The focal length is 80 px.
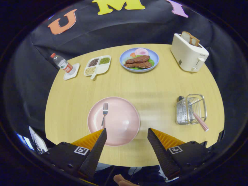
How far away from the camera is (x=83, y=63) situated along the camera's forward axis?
0.505 meters

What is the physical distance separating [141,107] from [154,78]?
0.167 m

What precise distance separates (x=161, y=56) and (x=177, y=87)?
24.2cm

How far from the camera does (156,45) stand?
1.521 feet

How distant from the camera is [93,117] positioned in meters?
0.307

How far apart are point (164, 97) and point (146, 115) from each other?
109mm

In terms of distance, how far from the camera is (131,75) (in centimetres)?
38.2

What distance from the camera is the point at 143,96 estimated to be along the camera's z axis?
0.328 metres

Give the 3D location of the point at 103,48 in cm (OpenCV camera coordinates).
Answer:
(-18.1, -44.2, 60.7)

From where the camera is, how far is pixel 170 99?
0.297 metres

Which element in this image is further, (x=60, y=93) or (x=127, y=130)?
(x=60, y=93)

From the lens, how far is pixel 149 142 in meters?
0.242

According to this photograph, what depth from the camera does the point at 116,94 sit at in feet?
1.154

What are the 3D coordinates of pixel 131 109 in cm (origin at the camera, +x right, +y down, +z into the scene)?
(2.6, 6.7, 29.7)

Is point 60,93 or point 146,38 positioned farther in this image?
point 146,38

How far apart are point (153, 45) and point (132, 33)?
7.94 inches

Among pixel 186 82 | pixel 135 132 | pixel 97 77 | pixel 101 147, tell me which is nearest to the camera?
pixel 101 147

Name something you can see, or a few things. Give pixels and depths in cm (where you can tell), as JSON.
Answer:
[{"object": "plate", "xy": [122, 129], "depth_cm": 27.7}, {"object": "wire holder", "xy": [190, 109]}, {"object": "fork", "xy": [104, 113], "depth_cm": 31.3}, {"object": "handle", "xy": [201, 121]}]
